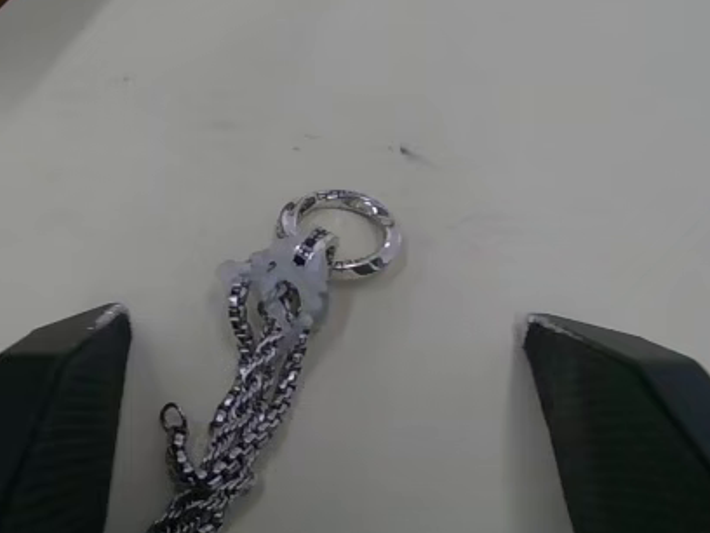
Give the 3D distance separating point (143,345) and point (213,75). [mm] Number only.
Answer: 62
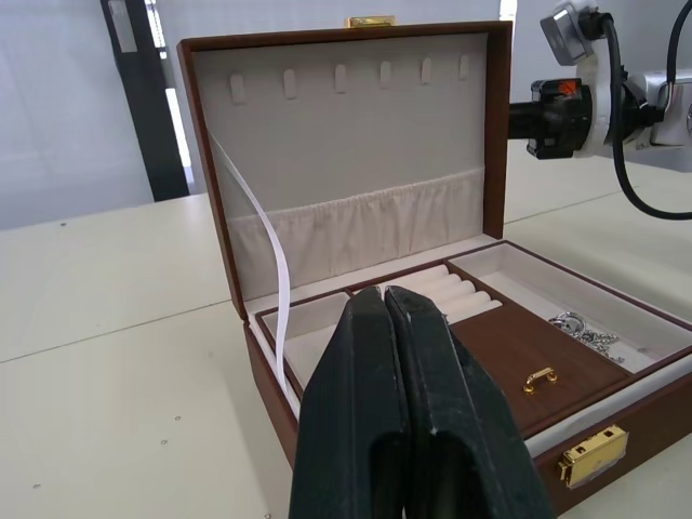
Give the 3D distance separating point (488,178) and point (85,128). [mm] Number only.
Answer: 710
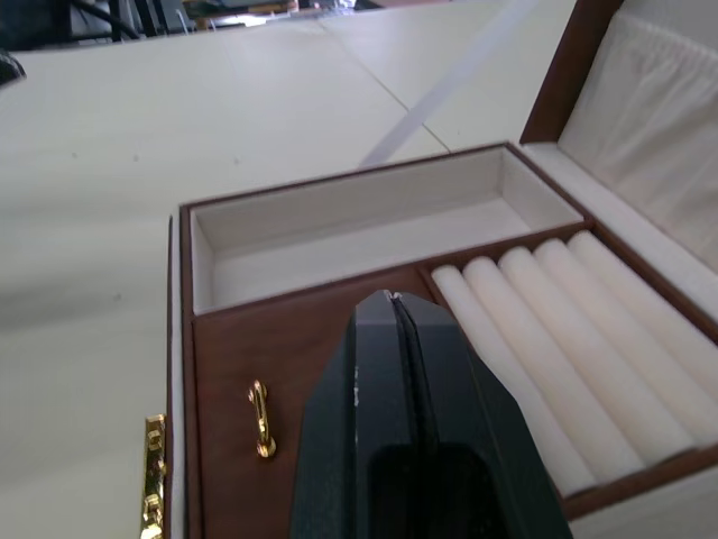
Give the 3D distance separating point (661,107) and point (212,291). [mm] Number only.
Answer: 192
